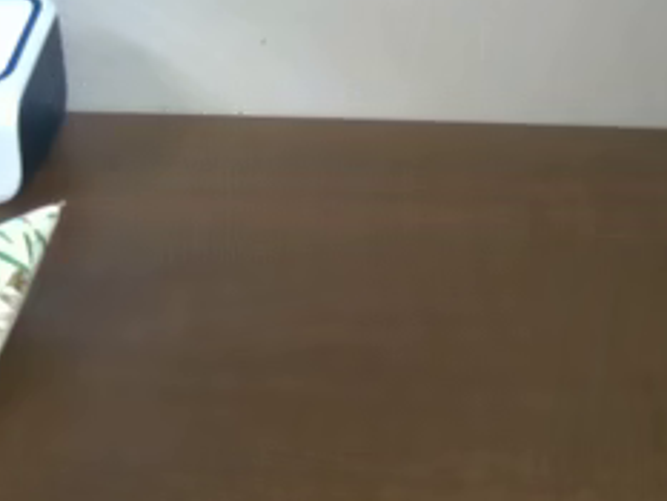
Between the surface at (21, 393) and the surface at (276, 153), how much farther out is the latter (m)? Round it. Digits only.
0.20
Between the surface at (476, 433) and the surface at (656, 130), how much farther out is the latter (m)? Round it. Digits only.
0.26
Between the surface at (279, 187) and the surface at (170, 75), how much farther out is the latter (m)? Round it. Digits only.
0.08
